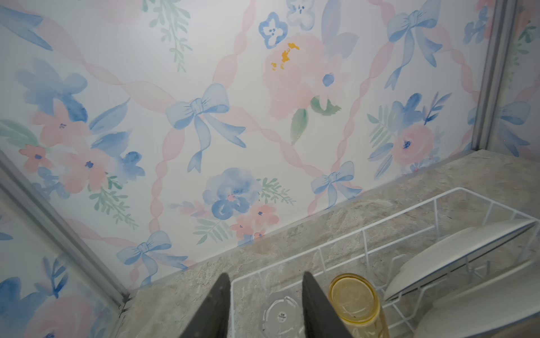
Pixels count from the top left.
Prompt: is the surface at (159, 240) nearer to camera compared to the surface at (221, 61)
[A] No [B] Yes
Response: [A]

Prompt: Which is at less depth: the surface at (122, 263) or the surface at (296, 256)?
[A] the surface at (122, 263) [B] the surface at (296, 256)
Response: [B]

Prompt: closest to cam between the surface at (393, 24) and the surface at (87, 36)?
[A] the surface at (87, 36) [B] the surface at (393, 24)
Response: [A]

Prompt: What's the 3D distance the surface at (62, 267) to the surface at (87, 36)?
[A] 0.472 m [B] 0.317 m
Response: [A]

